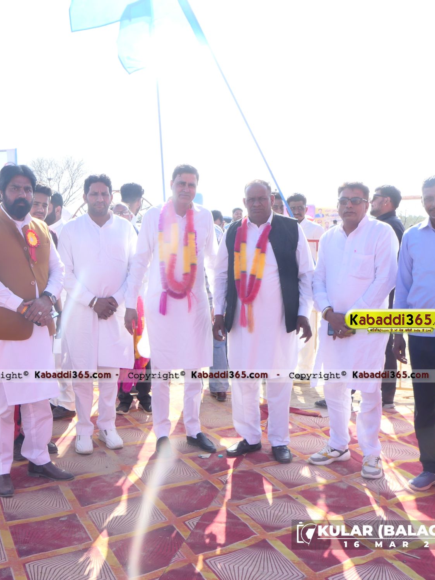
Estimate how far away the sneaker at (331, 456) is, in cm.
419.4
